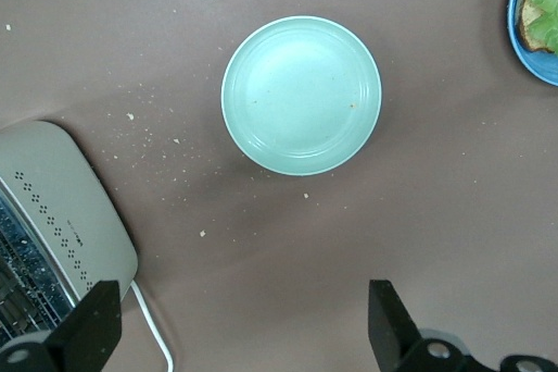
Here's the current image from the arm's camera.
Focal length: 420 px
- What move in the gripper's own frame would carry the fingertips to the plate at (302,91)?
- right by 1.9 inches, up by 3.0 inches, forward by 14.9 inches
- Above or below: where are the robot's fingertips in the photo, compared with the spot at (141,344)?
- above
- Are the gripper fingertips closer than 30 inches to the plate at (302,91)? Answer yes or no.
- yes
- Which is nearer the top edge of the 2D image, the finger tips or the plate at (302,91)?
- the plate at (302,91)
